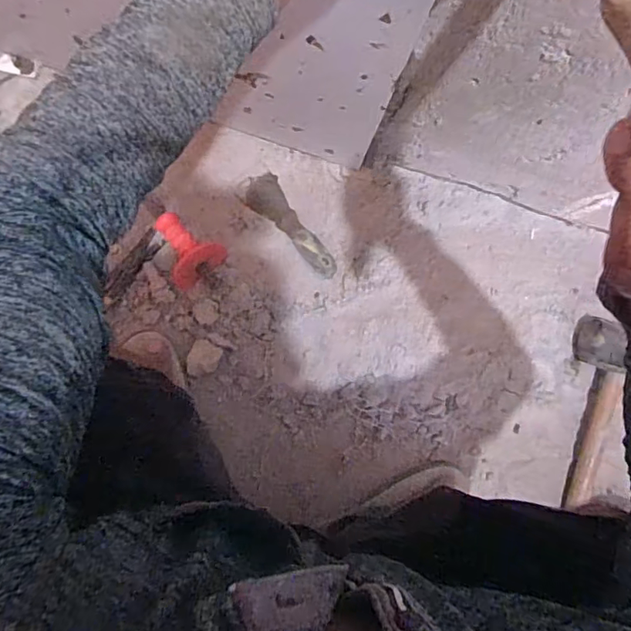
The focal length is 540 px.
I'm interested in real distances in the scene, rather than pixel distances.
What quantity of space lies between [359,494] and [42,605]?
64.4cm

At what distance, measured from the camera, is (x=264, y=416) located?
2.509 ft

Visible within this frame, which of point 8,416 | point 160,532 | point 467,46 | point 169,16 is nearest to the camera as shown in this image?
point 8,416

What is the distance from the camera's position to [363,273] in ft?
2.57

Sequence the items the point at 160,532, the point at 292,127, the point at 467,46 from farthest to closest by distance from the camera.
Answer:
the point at 292,127 > the point at 467,46 > the point at 160,532

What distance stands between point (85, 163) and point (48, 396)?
0.14 meters

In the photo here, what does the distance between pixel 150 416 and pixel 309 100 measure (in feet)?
1.42

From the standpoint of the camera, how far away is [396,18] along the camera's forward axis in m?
0.44

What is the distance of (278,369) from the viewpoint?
0.76 metres

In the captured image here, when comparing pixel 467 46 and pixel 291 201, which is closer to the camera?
pixel 467 46

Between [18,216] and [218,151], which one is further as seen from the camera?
[218,151]

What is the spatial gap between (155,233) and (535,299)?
1.872ft

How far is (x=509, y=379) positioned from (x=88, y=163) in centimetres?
66.8

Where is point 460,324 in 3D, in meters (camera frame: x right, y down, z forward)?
(0.216, 0.013, 0.804)

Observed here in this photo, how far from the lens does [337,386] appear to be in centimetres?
76.9

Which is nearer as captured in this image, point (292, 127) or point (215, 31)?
point (215, 31)

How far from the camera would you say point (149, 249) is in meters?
0.76

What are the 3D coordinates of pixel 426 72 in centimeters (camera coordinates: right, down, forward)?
(10.8, -23.8, 52.7)

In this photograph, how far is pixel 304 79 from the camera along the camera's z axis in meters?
0.59

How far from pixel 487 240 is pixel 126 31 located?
0.63 metres

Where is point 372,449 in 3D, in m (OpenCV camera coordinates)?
(0.083, 0.194, 0.780)

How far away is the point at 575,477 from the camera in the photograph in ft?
2.56

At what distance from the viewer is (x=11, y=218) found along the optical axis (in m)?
0.28
